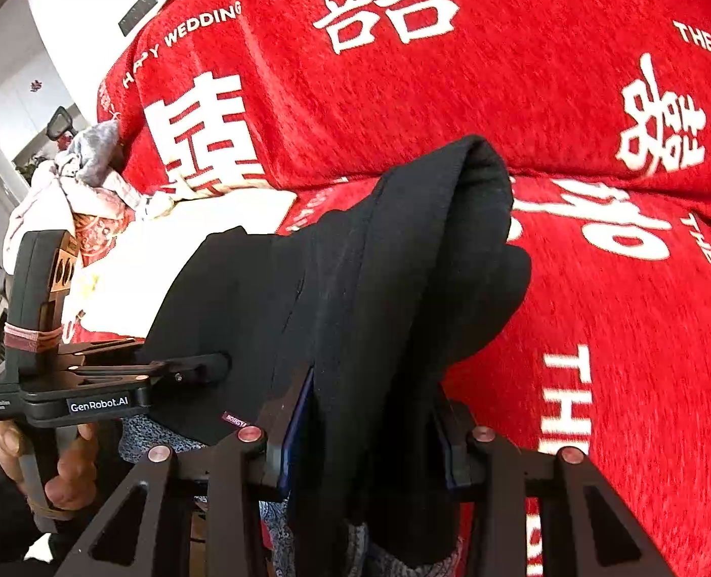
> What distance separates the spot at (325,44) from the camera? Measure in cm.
~38.1 centimeters
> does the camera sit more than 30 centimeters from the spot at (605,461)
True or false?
false
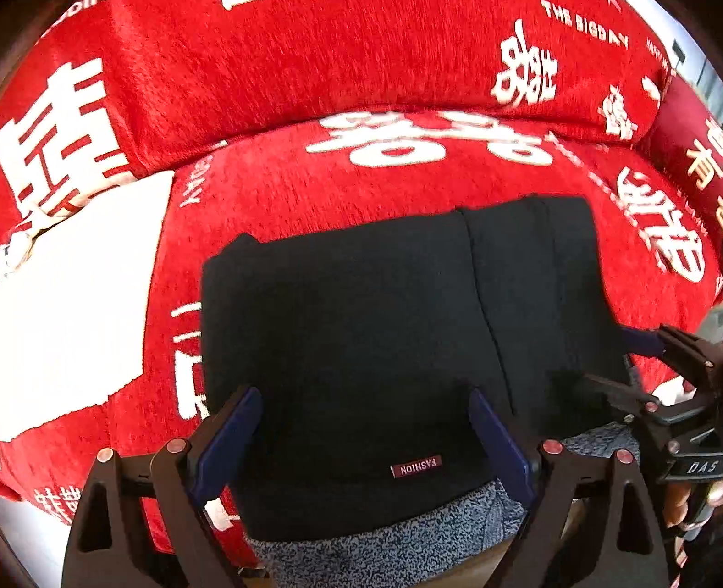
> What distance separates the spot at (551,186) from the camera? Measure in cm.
~28.9 centimeters
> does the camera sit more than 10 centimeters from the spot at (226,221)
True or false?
true
